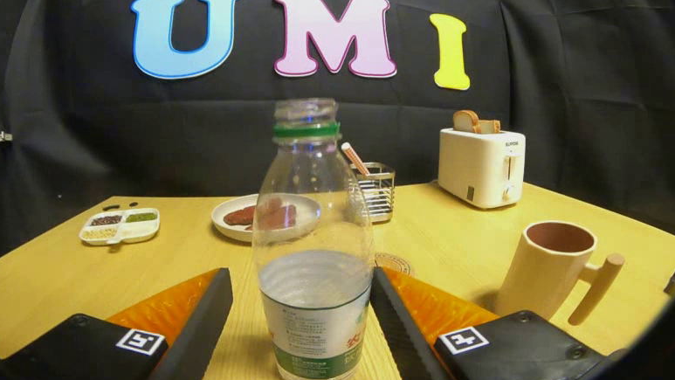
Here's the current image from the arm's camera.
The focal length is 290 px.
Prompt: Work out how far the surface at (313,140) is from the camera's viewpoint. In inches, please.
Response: 5 in or so.

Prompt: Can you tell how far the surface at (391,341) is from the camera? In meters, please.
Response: Its depth is about 0.11 m.

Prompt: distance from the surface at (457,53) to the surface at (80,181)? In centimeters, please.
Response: Estimated: 122 cm.

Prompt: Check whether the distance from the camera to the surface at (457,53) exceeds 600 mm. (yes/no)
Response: yes

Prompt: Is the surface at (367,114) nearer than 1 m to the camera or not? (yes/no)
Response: yes

